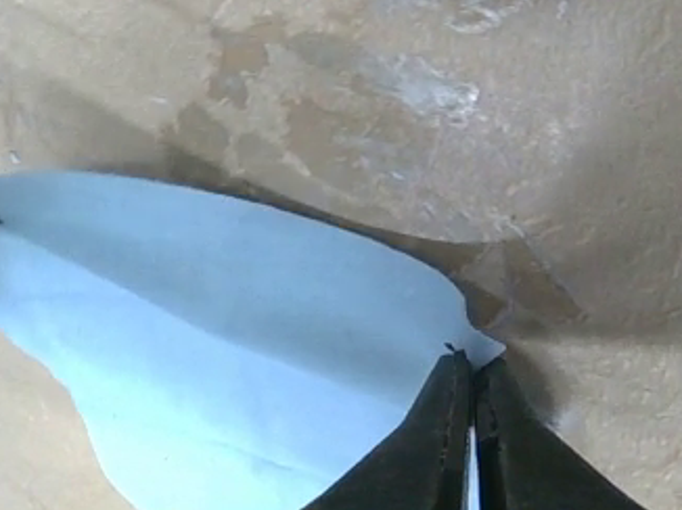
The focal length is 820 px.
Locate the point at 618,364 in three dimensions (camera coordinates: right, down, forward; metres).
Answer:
(0.051, 0.020, 0.146)

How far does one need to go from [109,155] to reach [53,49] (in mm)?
23

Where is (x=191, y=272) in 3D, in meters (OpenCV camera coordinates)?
(-0.030, 0.004, 0.178)

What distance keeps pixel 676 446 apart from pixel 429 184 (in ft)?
0.229

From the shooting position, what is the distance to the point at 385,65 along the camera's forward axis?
13.6 cm

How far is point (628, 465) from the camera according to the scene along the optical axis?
0.521 ft

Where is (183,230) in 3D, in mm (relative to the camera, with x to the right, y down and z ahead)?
(-31, -5, 175)

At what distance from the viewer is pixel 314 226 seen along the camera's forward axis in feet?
0.531

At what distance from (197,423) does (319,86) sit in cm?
10.0

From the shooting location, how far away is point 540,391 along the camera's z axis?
160 millimetres

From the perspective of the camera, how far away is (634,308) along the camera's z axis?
0.451 ft

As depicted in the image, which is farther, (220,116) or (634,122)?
(220,116)

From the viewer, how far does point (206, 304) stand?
0.592 ft

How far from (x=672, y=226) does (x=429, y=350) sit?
0.051 meters

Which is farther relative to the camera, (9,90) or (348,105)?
(9,90)

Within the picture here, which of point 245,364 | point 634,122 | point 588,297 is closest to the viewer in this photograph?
point 634,122

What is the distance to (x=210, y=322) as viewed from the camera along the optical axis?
0.598ft

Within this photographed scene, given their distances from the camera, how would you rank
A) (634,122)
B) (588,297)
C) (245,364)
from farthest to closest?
1. (245,364)
2. (588,297)
3. (634,122)

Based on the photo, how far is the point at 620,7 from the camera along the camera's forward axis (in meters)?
0.111

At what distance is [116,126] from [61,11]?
2.3 cm

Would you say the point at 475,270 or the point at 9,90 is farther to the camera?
the point at 9,90

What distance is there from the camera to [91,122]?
17.8cm
